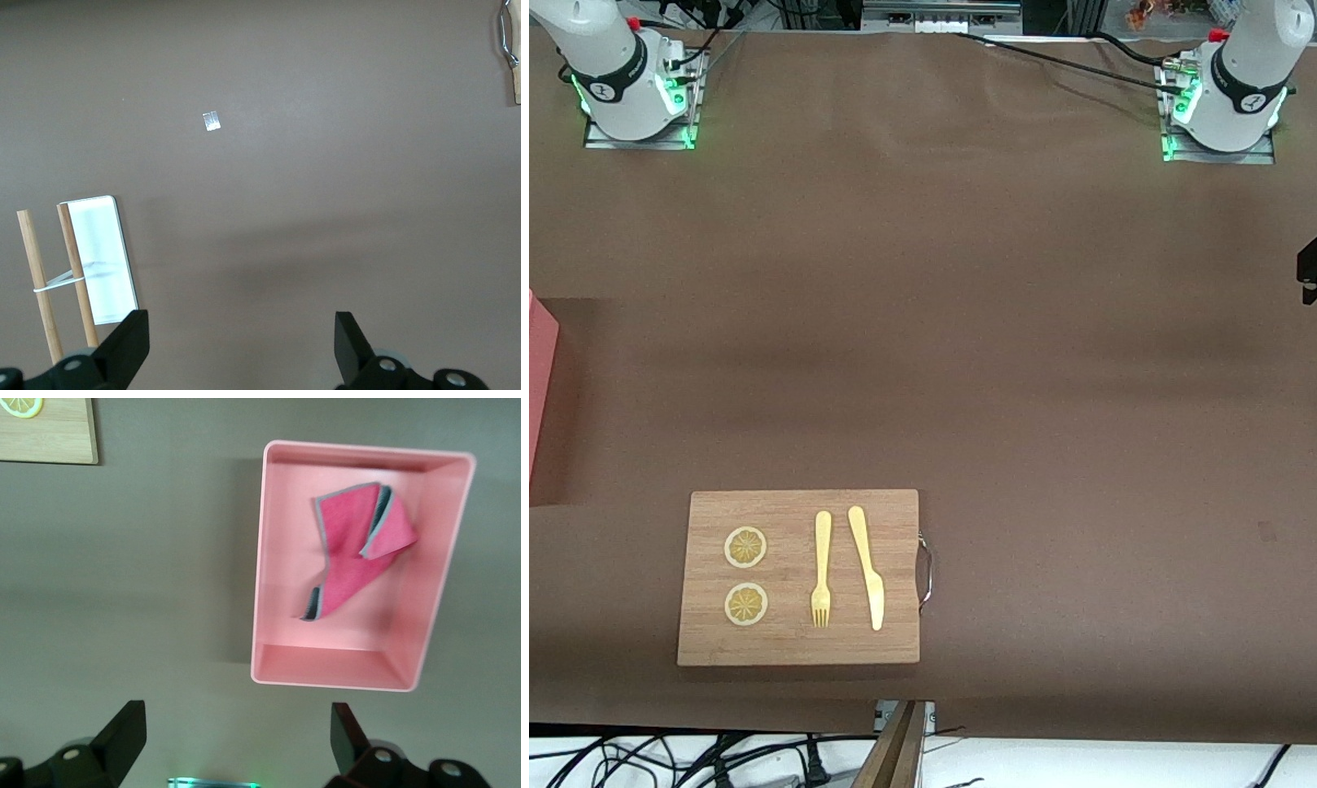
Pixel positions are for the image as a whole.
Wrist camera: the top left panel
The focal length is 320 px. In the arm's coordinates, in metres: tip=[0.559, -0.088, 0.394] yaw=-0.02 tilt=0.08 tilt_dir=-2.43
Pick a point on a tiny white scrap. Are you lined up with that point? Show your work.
Tiny white scrap: at (211, 121)
Spot straight below the gripper: (271, 200)
Offset right in the image ≈ -0.103 m
Offset up in the image ≈ 0.142 m
Image right, in the arm's axes = (cos(yaw), sin(yaw)) = (cos(-0.02), sin(-0.02)) = (1.000, -0.020)
Image up, in the arm's axes = (-sin(yaw), cos(yaw)) = (0.020, 1.000)
Move = offset right · image right + offset up · image up = -0.103 · (1.000, -0.020) + 0.142 · (0.020, 1.000) = (-0.100, 0.144) m
New position = tip + move = (0.559, -0.088) + (-0.100, 0.144) = (0.459, 0.056) m
Distance to move = √((-0.100)² + 0.144²) = 0.175 m
Lined up (within 0.02 m)? 0.175 ≥ 0.02, so no
